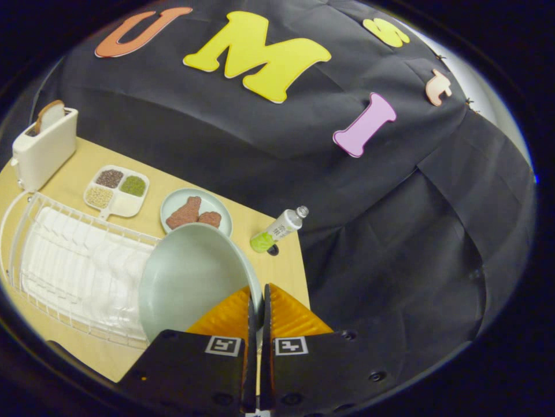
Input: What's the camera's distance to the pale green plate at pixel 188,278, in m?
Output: about 0.176 metres
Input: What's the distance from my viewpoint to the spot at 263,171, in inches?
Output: about 26.4 inches
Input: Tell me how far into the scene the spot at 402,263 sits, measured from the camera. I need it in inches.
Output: about 25.7 inches
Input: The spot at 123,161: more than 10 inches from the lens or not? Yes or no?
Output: yes
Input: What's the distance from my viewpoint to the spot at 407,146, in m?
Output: about 0.629 metres
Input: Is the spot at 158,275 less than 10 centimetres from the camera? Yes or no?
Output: no
